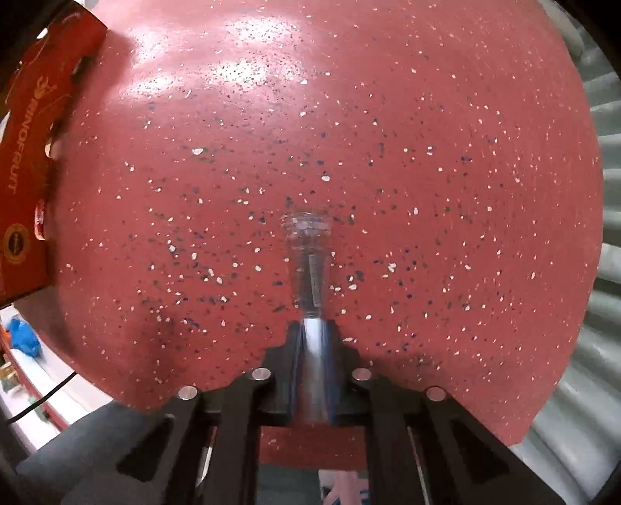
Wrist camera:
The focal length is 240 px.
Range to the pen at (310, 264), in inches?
5.1 in
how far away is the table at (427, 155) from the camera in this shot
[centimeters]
12.3 cm
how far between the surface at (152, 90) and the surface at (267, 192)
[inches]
4.7 in
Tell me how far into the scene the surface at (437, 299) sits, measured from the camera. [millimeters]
138 mm
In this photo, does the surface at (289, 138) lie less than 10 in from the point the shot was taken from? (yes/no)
yes
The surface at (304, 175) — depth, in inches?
4.8 in
